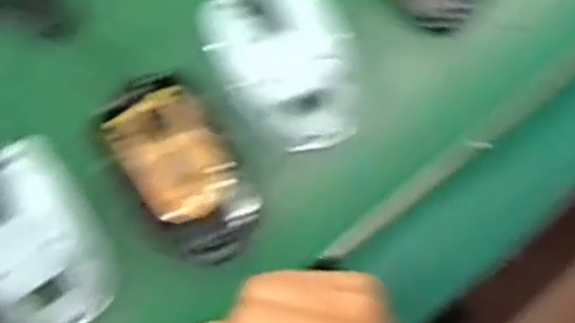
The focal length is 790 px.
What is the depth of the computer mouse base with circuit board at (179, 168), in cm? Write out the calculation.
Opposite edges: (129, 83), (233, 256)
Real span ~ 10.8 cm
Span in pixels = sqrt((233 - 129)**2 + (256 - 83)**2) = 202 px
Depth = focal length * real span / span in pixels = 790 * 10.8 / 202 = 42.2 cm
